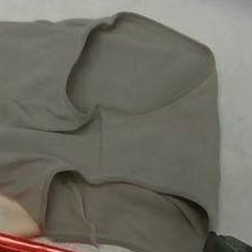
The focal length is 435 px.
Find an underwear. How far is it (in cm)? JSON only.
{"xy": [117, 130], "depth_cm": 38.0}
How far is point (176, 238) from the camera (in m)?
0.364
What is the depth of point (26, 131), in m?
0.353
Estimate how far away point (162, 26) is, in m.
0.394
